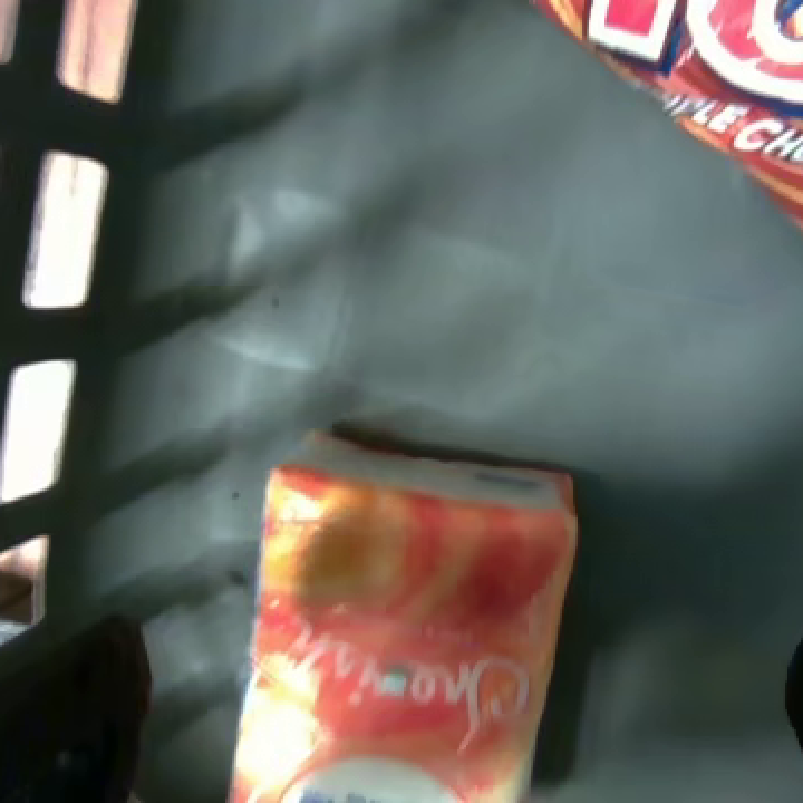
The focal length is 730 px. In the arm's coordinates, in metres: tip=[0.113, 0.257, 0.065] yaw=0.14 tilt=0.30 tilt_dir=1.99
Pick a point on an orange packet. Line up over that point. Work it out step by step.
Orange packet: at (420, 547)
Where the gripper would land: (467, 588)
Gap right in the picture ≈ -0.007 m
Gap up in the picture ≈ 0.006 m
Picture right, in the arm's axes = (cos(yaw), sin(yaw)) = (cos(0.14), sin(0.14)) = (0.990, 0.140)
Picture up, in the arm's axes = (-sin(yaw), cos(yaw)) = (-0.140, 0.990)
Move = gap right * picture right + gap up * picture up = -0.007 * (0.990, 0.140) + 0.006 * (-0.140, 0.990) = (-0.008, 0.005) m
Target = tip + move = (0.113, 0.257) + (-0.008, 0.005) = (0.105, 0.262) m
Distance to move = sqrt((-0.008)^2 + 0.005^2) = 0.009 m
Already lined up (within 0.02 m)? 0.009 < 0.02, so yes
